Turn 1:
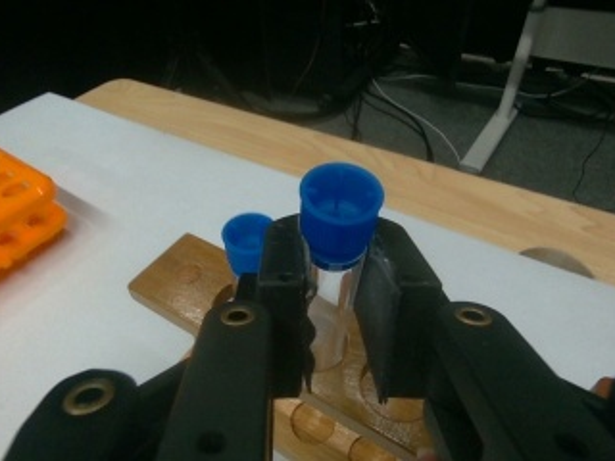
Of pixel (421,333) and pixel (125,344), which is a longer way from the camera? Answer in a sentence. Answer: Of pixel (421,333) and pixel (125,344), the more distant from the viewpoint is pixel (125,344).
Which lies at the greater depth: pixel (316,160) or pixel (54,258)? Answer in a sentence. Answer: Ranking pixel (316,160) and pixel (54,258) by depth, the farther comes out as pixel (316,160).
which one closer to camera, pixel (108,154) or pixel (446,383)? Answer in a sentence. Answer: In the depth comparison of pixel (108,154) and pixel (446,383), the closer one is pixel (446,383).
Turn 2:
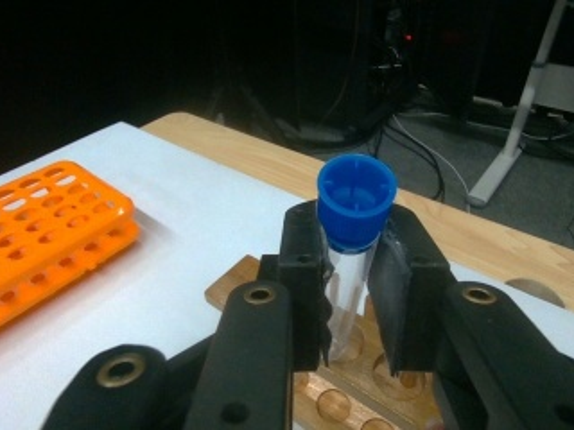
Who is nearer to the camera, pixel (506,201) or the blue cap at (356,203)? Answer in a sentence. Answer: Of the blue cap at (356,203) and pixel (506,201), the one nearer the lens is the blue cap at (356,203).
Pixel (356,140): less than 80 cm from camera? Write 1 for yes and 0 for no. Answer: 0
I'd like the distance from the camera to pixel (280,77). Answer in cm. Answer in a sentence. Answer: The estimated depth of pixel (280,77) from the camera is 149.8 cm.
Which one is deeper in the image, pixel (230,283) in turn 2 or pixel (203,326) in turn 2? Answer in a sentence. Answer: Between pixel (203,326) in turn 2 and pixel (230,283) in turn 2, the one lying at greater depth is pixel (203,326) in turn 2.
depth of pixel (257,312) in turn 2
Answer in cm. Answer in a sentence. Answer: Pixel (257,312) in turn 2 lies at roughly 6.5 cm from the camera.
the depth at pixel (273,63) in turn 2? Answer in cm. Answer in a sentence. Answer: From the lens, pixel (273,63) in turn 2 is about 147.7 cm away.
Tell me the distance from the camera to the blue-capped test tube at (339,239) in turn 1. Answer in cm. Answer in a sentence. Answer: The blue-capped test tube at (339,239) in turn 1 sits 7.5 cm from the camera.
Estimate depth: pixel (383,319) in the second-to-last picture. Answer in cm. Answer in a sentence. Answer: The depth of pixel (383,319) in the second-to-last picture is 8.0 cm.
